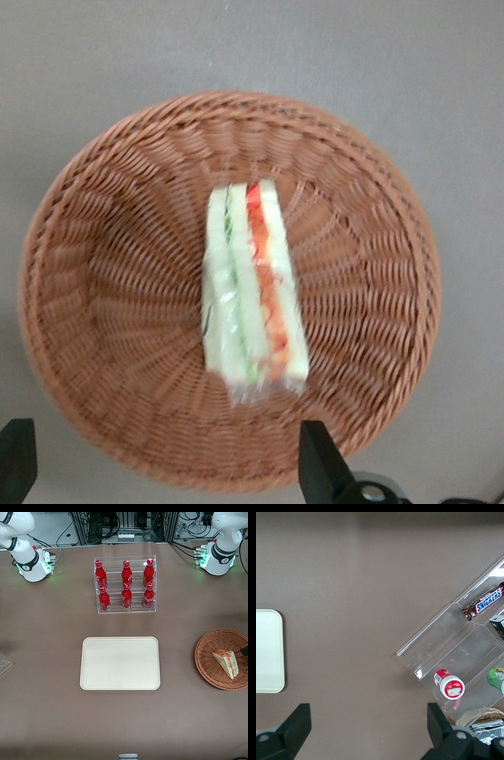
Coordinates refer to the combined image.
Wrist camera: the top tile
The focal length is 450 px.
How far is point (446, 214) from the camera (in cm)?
33.5
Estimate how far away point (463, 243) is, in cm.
34.0
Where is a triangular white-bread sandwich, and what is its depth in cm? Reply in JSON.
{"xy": [251, 284], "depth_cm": 26.6}
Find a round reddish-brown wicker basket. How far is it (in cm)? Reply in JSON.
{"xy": [120, 336], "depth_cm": 36.1}
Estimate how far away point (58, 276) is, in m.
0.329
